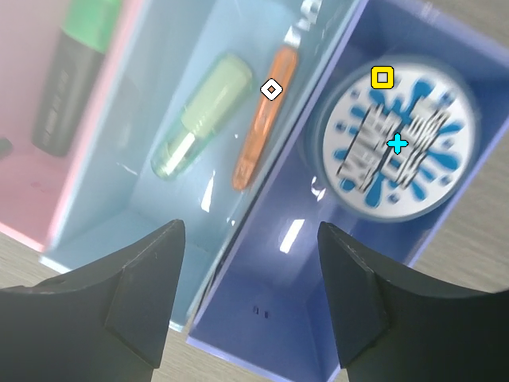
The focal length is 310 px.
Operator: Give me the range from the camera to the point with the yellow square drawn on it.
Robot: 115 millimeters
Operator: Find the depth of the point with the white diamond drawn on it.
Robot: 163 millimeters
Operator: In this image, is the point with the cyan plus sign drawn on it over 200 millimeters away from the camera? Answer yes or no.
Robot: no
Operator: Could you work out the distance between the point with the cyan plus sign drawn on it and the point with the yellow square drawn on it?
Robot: 26 millimeters
